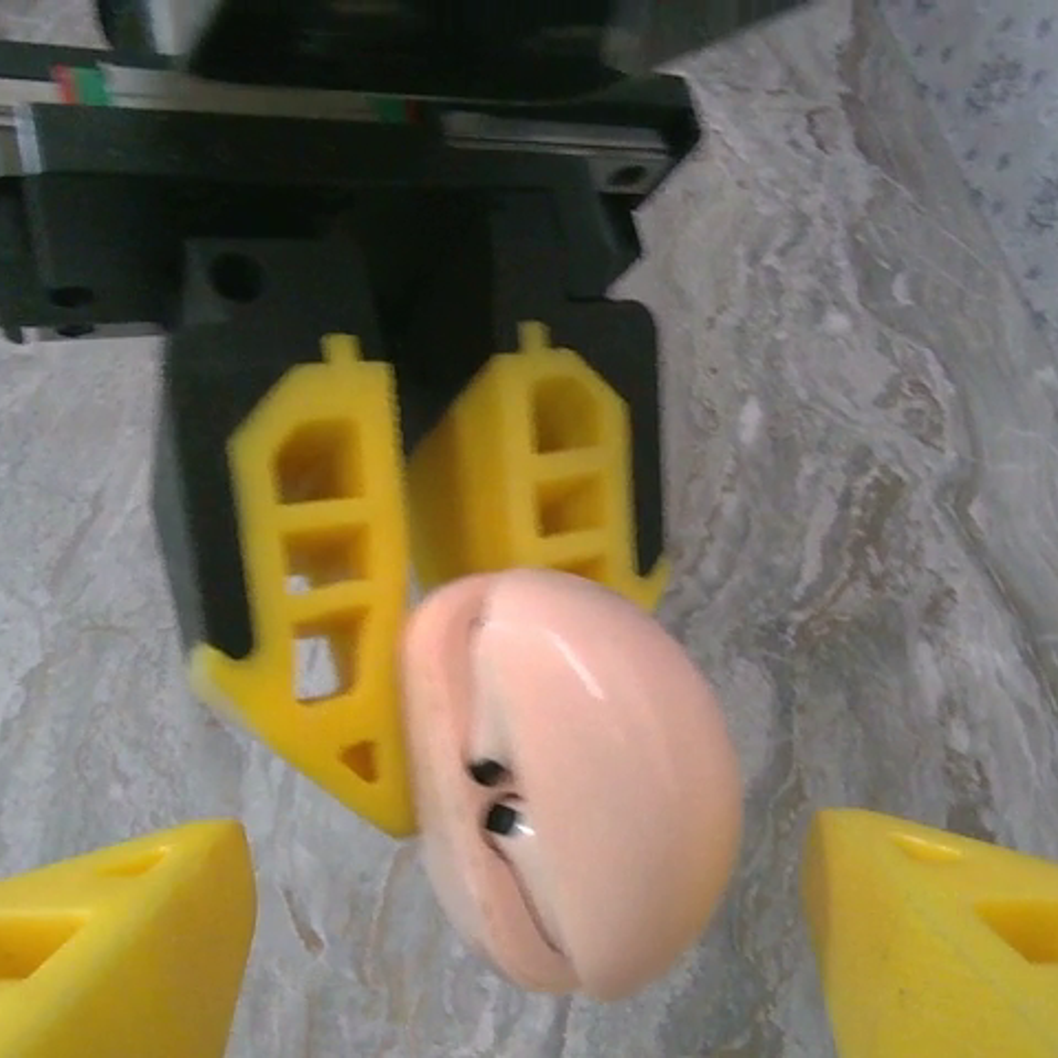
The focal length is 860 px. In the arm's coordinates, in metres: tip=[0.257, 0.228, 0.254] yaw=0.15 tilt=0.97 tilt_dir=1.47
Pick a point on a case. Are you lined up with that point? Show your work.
Case: at (571, 805)
Spot straight below the gripper: (528, 855)
Offset right in the image ≈ 0.003 m
Offset up in the image ≈ 0.005 m
Image right, in the arm's axes = (cos(yaw), sin(yaw)) = (cos(0.15), sin(0.15)) = (0.989, 0.149)
Image up, in the arm's axes = (-sin(yaw), cos(yaw)) = (-0.149, 0.989)
Move = offset right * image right + offset up * image up = 0.003 * (0.989, 0.149) + 0.005 * (-0.149, 0.989) = (0.002, 0.005) m
Goal = tip + move = (0.257, 0.228) + (0.002, 0.005) = (0.259, 0.233) m
Distance to move = sqrt(0.002^2 + 0.005^2) = 0.005 m
Lined up (within 0.02 m)? 0.005 < 0.02, so yes
